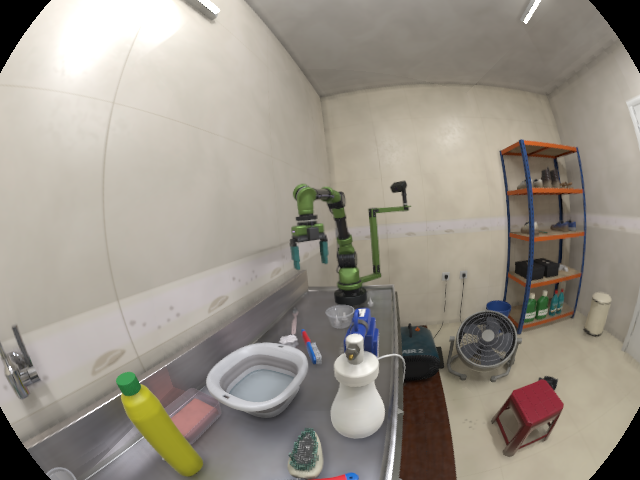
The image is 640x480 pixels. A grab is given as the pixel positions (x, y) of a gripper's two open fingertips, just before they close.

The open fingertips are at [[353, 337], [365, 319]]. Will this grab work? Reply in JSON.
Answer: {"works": true}

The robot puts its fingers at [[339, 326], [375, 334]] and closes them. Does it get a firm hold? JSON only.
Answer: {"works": true}

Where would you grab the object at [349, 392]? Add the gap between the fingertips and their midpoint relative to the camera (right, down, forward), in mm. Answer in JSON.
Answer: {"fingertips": [[352, 316], [367, 339]], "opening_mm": 87, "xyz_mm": [66, 147, 344]}

